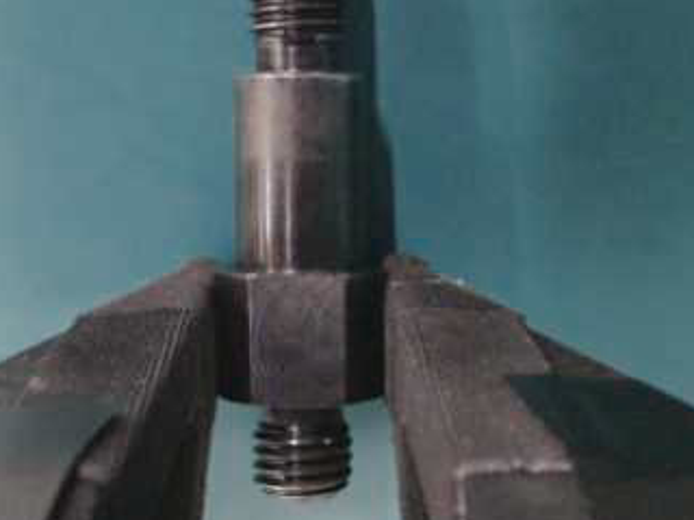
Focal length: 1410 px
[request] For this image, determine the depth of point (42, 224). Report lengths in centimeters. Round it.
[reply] Maybe 16 cm.
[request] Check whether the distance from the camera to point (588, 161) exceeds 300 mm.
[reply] Nope
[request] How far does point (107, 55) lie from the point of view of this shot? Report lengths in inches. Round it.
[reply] Somewhere near 6 in.
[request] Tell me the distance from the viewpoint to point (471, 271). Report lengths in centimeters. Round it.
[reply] About 16 cm from the camera.
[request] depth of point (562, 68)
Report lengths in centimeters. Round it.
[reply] Estimated at 16 cm.
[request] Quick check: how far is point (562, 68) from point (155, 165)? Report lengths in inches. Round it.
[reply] roughly 2 in
